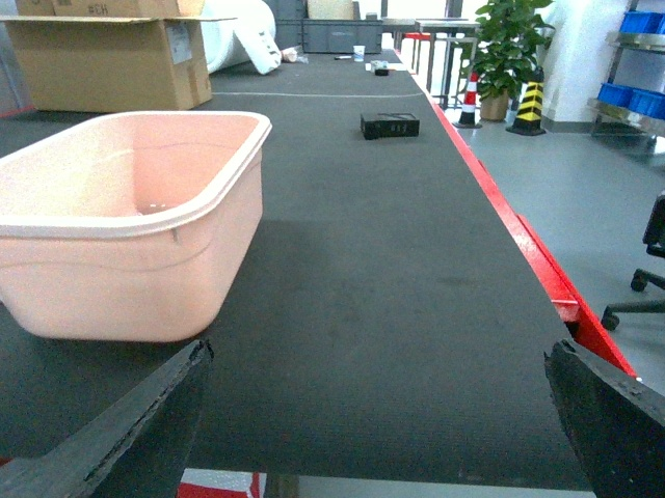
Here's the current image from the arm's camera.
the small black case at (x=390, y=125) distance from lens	39.7 inches
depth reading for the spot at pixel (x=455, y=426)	12.6 inches
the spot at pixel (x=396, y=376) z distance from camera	14.1 inches
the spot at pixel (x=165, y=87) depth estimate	46.4 inches
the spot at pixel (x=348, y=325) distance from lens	16.2 inches
